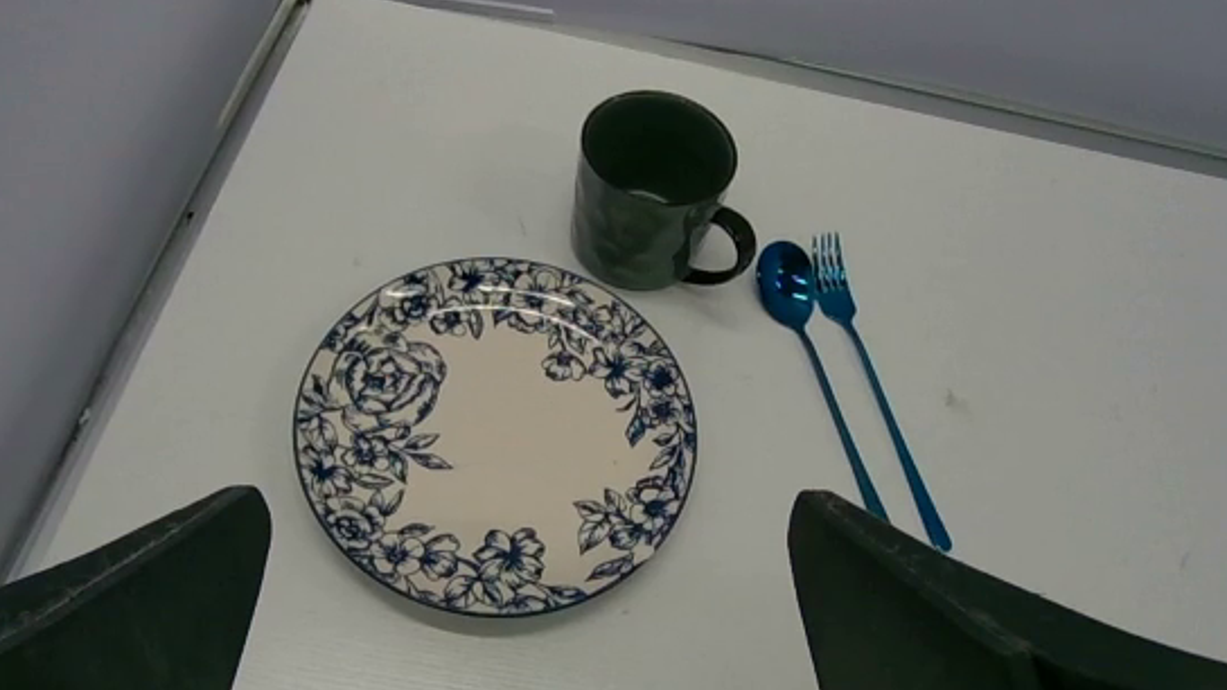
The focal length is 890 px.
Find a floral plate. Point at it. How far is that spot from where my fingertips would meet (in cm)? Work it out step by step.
Where the fingertips would meet: at (528, 507), depth ≈ 14.9 cm
Floral plate: at (497, 416), depth ≈ 49.8 cm
Forward = object depth − fingertip depth = 49.8 − 14.9 = 34.9 cm
Right of the fingertips ≈ -3.0 cm
Down from the fingertips ≈ -1.2 cm
Distance = √(forward² + right² + down²) = √(34.9² + (-3.0)² + (-1.2)²) = 35.0 cm
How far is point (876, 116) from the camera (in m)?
0.65
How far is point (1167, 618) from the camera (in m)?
0.48
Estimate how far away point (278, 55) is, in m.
0.63
